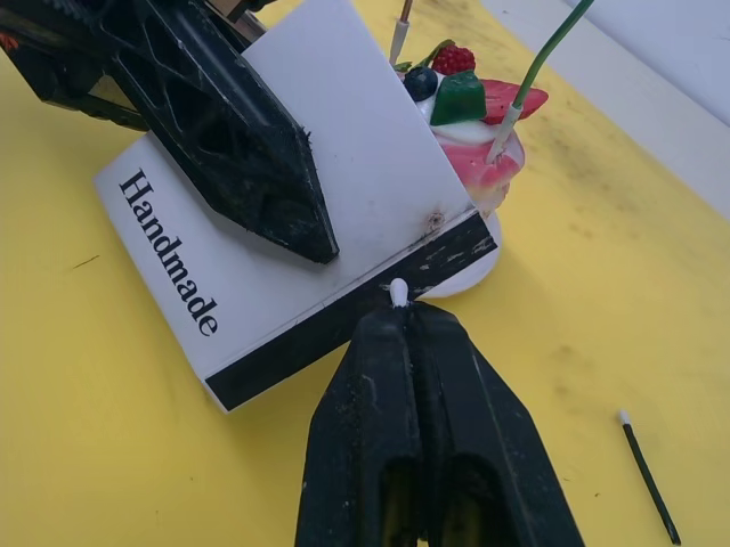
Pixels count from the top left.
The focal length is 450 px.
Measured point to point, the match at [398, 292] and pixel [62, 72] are 10 cm apart.
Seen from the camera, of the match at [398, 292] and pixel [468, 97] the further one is pixel [468, 97].
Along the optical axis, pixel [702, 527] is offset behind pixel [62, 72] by 7 cm.
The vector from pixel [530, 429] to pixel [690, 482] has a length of 19 cm.
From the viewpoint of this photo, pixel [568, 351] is 22 cm away.
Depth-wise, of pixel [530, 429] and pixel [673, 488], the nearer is pixel [530, 429].
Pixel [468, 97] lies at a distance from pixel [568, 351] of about 13 cm.
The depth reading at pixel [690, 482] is 19 cm.
